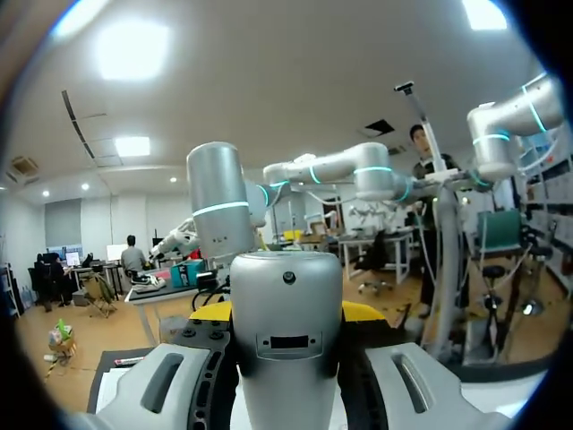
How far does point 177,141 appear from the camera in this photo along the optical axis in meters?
2.42

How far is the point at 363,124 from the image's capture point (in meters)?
2.71

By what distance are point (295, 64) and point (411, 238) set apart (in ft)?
13.16

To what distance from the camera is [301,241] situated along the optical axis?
184.95 inches

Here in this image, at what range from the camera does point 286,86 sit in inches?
68.49

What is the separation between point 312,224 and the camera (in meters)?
4.57

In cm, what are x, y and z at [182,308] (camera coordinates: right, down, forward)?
(-157.2, 125.6, 220.3)

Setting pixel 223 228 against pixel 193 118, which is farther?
pixel 193 118

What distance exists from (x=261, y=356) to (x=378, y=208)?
151.33 inches

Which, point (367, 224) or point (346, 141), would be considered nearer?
point (346, 141)

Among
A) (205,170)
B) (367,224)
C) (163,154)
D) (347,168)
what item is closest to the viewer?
(205,170)

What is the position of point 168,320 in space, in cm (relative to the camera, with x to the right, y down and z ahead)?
(-143.9, 116.0, 166.6)

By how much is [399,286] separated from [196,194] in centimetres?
293.0

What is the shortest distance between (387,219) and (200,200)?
10.381 ft

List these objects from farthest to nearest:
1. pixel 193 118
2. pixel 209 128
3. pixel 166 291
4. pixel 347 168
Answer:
pixel 209 128
pixel 193 118
pixel 166 291
pixel 347 168

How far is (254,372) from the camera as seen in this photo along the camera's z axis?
6.4 cm

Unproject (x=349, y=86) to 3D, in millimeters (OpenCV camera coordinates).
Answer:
(694, -1606, 1757)

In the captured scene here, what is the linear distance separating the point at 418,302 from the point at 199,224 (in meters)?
2.40

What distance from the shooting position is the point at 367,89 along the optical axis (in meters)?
1.78

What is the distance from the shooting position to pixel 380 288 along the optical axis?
2515mm

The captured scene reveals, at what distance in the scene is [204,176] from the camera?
263mm

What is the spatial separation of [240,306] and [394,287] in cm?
296.3

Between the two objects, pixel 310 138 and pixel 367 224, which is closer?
pixel 310 138
